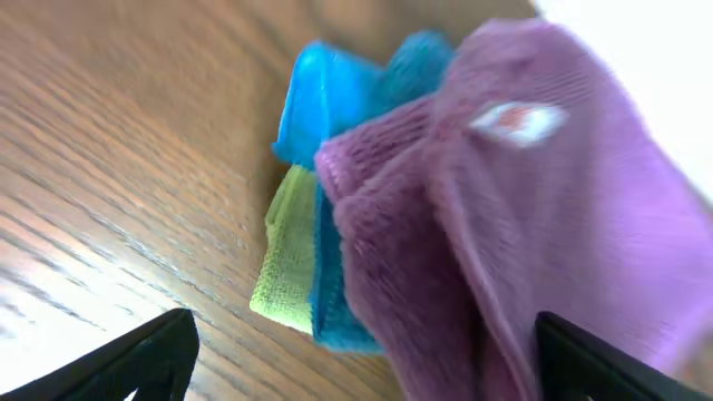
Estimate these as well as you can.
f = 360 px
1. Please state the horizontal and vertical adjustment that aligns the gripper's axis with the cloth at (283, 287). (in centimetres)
3.2 cm to the left / 2.9 cm down
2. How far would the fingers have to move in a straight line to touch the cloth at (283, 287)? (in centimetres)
6.7 cm
